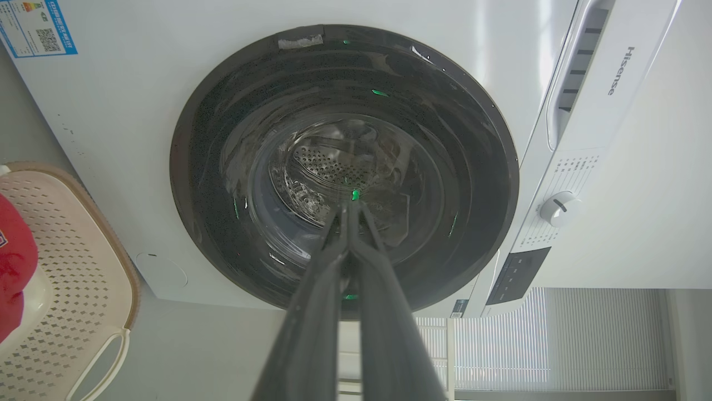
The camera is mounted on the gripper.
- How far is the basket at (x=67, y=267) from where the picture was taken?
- ~40.0 cm
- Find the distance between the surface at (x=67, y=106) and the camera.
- ~37.9 cm
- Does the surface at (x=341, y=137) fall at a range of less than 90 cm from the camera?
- Yes
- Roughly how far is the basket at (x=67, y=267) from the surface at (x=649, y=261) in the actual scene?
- ~110.0 cm
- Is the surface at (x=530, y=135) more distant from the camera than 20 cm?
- Yes
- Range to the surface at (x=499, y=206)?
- ~38.8 cm
